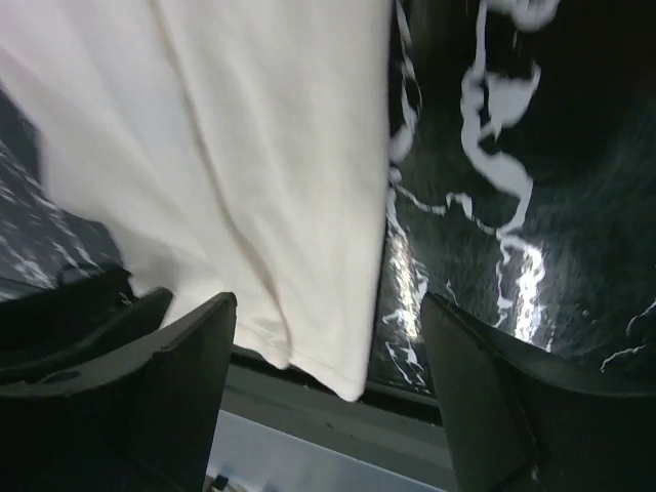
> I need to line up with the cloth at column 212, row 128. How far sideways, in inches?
About 2.1 in to the left, I think.
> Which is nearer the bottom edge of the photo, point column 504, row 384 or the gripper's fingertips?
Point column 504, row 384 is nearer the bottom of the photo than the gripper's fingertips.
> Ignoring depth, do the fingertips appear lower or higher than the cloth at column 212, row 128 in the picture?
In the picture, the fingertips appear lower than the cloth at column 212, row 128.
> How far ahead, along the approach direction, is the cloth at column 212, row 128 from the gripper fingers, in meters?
Roughly 0.084 m ahead of the tips.
